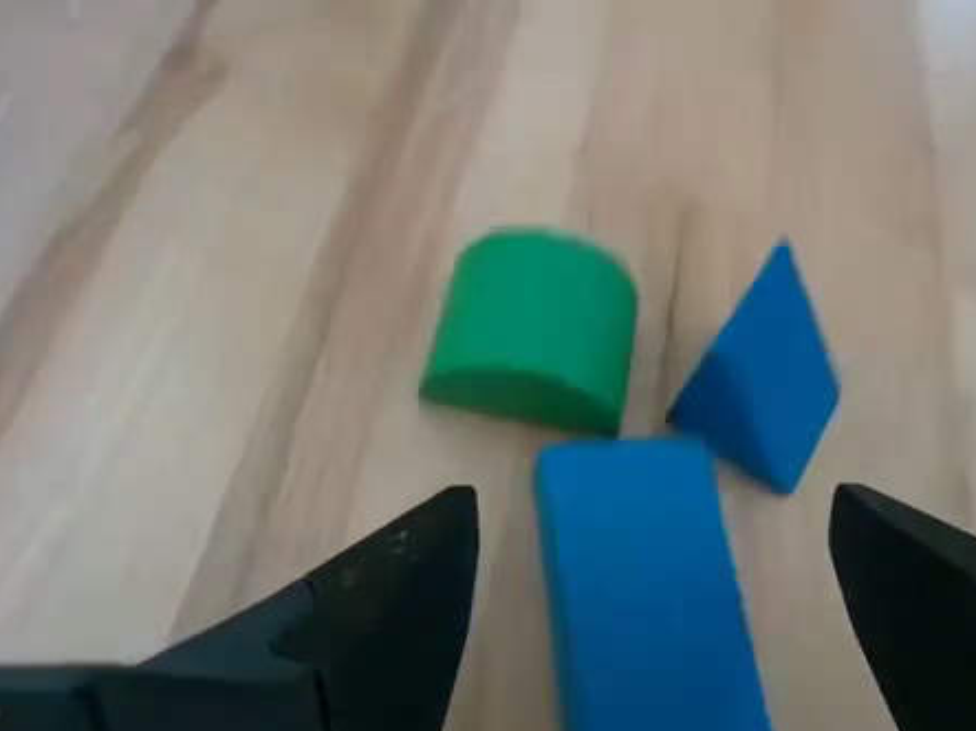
Query: For the green block @ (536, 333) to reach the location of the blue bar block @ (668, 727), what distances along the camera's left/right, up/down and forward/back are needed? Use inches. Round it.
Result: 1 right, 2 down, 1 back
Query: Is the green block @ (536, 333) too wide to go between the gripper's fingers at their full opening of 2.8in?
Result: no
